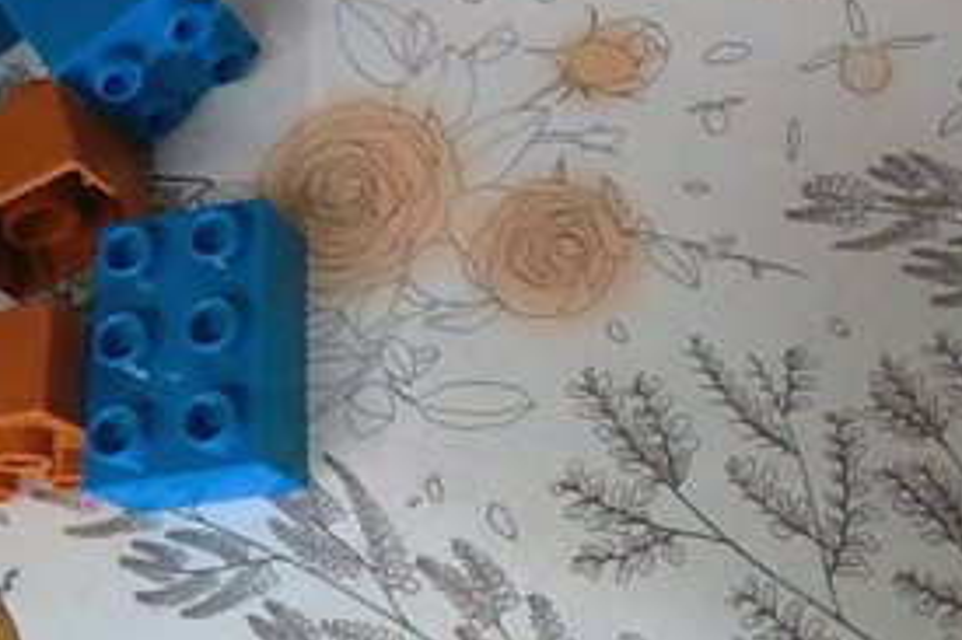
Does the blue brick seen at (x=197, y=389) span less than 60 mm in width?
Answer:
Yes.
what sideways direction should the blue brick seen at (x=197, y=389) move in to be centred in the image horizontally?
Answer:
Right.
